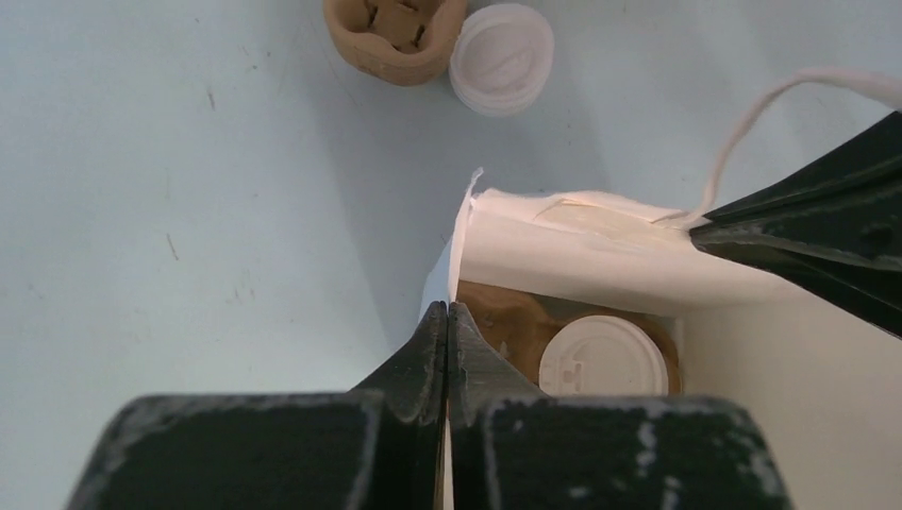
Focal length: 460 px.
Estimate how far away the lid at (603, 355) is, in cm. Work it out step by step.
Actual size ≈ 8.0 cm
Endpoints: (543, 355), (662, 355)
Size in pixels = 662 - 543 = 119 px
Depth = focal length · actual size / size in pixels = 460 · 8.0 / 119 = 30.9 cm
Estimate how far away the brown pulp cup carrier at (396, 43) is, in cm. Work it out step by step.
Actual size ≈ 9.7 cm
Endpoints: (334, 43), (454, 43)
Size in pixels = 454 - 334 = 120 px
Depth = focal length · actual size / size in pixels = 460 · 9.7 / 120 = 37.2 cm
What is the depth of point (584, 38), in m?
0.460
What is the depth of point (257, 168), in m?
0.417
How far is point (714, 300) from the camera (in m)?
0.281
